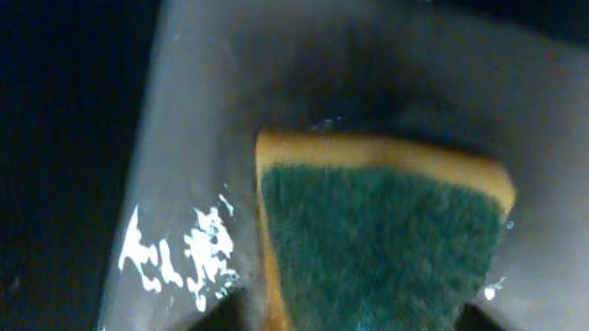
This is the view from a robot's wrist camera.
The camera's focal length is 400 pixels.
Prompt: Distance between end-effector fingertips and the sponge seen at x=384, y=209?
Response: 3.2 centimeters

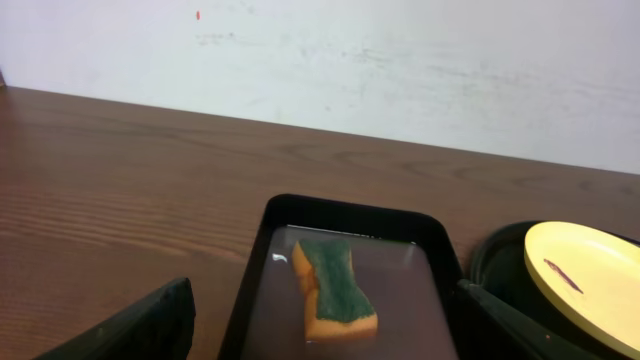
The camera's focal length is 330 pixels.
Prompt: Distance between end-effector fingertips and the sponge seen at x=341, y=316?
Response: 16.6 centimeters

